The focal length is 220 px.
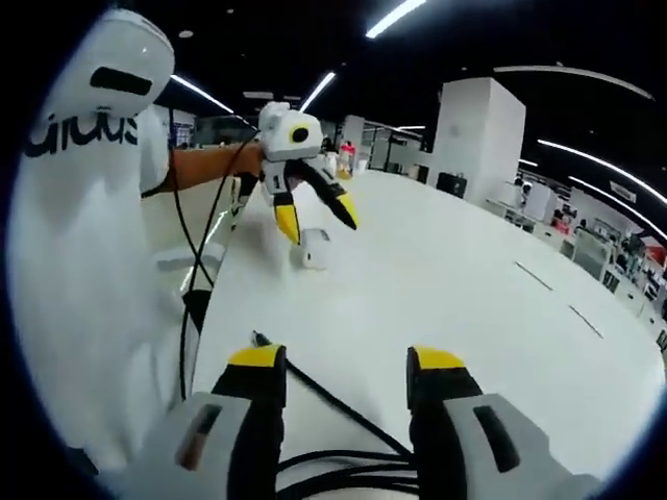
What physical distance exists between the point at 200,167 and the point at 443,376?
0.402m

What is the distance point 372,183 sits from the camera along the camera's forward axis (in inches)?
41.32

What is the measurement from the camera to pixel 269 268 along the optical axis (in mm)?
255

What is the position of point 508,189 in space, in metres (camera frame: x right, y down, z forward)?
(2.117, -0.843, 2.208)

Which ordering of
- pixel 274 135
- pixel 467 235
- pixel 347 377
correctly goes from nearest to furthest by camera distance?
pixel 347 377 → pixel 274 135 → pixel 467 235

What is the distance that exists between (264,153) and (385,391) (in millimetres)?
313

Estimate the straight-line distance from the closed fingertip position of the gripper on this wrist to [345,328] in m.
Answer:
0.063

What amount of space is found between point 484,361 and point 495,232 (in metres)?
0.651

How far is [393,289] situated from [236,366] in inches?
8.19

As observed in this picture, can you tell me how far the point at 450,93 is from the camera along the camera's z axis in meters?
2.622

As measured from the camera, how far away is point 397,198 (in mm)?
805

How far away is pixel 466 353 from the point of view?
17.2 cm

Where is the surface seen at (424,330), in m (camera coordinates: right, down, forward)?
(0.078, 0.076, 0.198)

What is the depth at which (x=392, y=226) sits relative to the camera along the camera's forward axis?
1.554 ft

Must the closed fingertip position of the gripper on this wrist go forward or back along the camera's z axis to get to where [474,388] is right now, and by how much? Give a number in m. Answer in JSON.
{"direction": "back", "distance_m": 0.063}

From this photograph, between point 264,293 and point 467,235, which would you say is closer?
point 264,293

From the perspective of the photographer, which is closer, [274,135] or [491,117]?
[274,135]

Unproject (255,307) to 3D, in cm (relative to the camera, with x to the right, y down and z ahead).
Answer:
(-8.5, 5.1, 19.2)

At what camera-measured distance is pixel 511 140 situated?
235.1 centimetres

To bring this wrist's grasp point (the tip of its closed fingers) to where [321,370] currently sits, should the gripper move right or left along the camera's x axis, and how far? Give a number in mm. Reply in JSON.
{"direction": "left", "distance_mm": 29}

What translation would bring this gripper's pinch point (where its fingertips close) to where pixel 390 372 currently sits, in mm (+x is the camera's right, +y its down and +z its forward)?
(23, 37, 23)

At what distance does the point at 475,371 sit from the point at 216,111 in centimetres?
611.3

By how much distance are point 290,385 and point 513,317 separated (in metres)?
0.285

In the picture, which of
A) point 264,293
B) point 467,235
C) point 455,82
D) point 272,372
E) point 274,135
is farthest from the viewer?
point 455,82

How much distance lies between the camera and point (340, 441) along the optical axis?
97mm

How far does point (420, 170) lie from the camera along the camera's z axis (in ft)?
12.619

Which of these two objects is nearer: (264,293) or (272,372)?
(272,372)
